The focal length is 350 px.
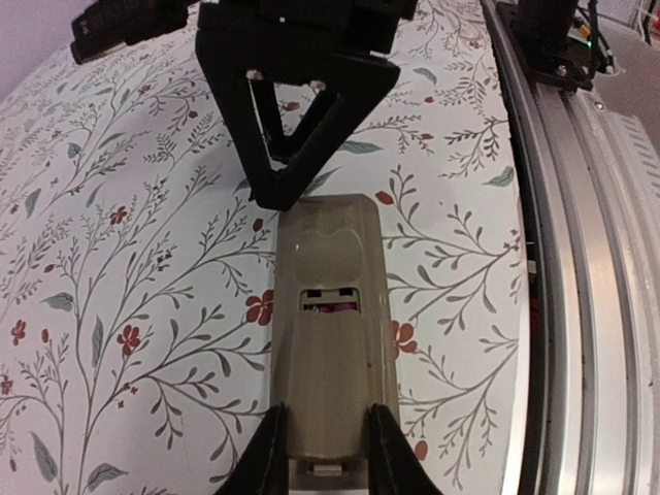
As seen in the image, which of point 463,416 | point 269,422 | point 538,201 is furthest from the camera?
point 538,201

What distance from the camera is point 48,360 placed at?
150 mm

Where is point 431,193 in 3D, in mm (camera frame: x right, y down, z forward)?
(59, -28, 191)

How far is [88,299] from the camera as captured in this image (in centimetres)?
17.0

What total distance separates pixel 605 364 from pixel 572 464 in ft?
0.169

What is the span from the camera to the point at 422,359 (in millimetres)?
142

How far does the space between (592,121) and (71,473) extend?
1.369 feet

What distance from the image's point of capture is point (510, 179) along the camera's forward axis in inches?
7.56

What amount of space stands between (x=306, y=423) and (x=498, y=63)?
0.344 meters

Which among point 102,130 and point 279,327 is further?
point 102,130

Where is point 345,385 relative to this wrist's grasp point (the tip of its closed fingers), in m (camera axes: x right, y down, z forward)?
(0.005, -0.011, 0.002)

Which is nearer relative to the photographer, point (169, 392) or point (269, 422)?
point (269, 422)

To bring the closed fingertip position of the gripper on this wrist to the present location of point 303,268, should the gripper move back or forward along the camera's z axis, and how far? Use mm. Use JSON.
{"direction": "forward", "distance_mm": 52}

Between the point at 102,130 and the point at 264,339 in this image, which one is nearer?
the point at 264,339

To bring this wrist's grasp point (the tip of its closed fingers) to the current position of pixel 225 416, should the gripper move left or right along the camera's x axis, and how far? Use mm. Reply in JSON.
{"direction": "left", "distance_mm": 44}

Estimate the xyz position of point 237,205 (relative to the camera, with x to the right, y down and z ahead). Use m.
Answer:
(-0.051, -0.021, 0.196)

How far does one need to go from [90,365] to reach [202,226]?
0.100 m

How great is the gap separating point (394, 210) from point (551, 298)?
9.7 centimetres

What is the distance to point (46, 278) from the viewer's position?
180 millimetres

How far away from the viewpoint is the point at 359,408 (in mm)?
90

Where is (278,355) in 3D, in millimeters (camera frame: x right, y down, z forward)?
(-19, 44, 133)

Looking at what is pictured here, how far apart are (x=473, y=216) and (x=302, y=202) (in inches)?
3.63

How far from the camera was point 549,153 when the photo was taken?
203 mm

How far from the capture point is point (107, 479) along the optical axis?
0.384 ft

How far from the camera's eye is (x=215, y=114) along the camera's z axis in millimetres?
248

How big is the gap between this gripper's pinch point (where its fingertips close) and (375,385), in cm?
3.0

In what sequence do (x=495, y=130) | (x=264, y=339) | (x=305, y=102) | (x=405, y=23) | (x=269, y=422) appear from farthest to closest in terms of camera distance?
(x=405, y=23) → (x=305, y=102) → (x=495, y=130) → (x=264, y=339) → (x=269, y=422)
